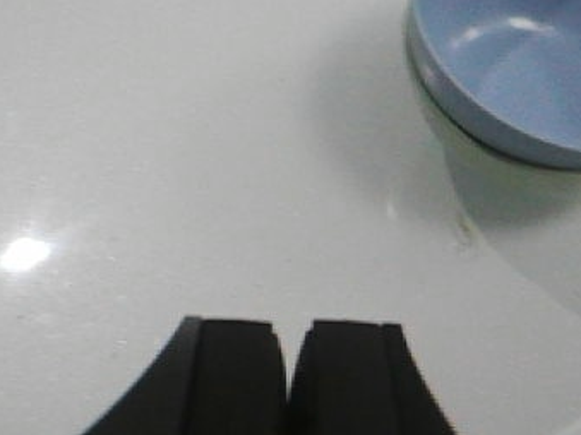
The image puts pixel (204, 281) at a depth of 37.7 cm.
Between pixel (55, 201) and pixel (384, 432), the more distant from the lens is pixel (55, 201).
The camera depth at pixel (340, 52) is 43.4 cm.
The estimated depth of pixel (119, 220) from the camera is 39.3 cm.
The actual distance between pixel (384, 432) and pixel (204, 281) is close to 29.1 cm.
